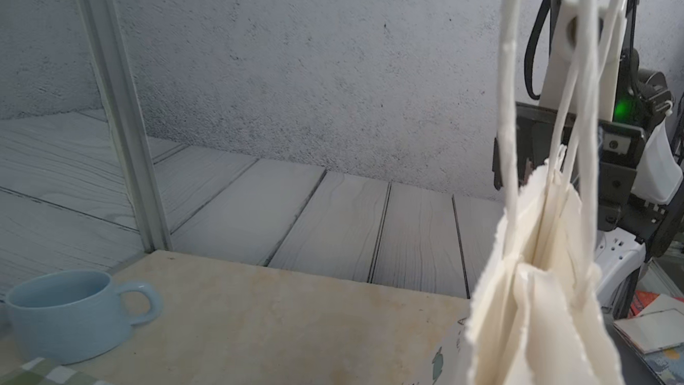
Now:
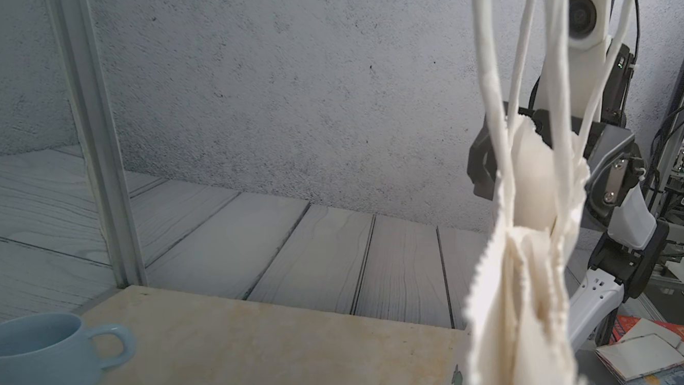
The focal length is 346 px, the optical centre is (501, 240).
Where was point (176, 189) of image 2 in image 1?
[196, 155]
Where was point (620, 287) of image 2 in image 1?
[641, 247]
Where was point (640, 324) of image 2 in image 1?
[659, 300]
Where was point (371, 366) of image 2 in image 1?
[388, 331]
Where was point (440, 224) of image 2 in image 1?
[455, 192]
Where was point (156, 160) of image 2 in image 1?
[176, 126]
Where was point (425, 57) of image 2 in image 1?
[441, 15]
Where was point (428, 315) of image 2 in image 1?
[444, 285]
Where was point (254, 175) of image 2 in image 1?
[271, 141]
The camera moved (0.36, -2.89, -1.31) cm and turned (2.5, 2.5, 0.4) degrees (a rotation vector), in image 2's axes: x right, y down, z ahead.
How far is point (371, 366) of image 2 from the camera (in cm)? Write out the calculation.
In image 1: (388, 331)
Lens distortion: small, but non-square pixels can throw off triangulation
Estimated depth ≈ 62.0 cm
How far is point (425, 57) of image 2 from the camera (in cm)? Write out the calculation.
In image 1: (441, 15)
Lens distortion: small, but non-square pixels can throw off triangulation
Estimated depth ≈ 59.8 cm
